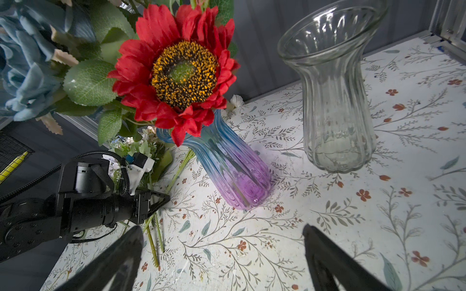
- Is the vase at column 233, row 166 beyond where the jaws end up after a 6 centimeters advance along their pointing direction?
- yes
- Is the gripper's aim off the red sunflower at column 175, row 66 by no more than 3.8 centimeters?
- no
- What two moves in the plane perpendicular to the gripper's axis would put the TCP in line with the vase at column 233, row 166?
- It's 1.8 centimeters right and 6.3 centimeters down.
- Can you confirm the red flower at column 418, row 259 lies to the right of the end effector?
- yes
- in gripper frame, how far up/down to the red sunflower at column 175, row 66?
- The gripper should go 8.0 centimeters up.
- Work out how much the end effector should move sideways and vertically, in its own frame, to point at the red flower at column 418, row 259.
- Move 22.4 centimeters right and 10.9 centimeters down.
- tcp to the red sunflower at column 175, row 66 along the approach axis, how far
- 7.4 centimeters more.
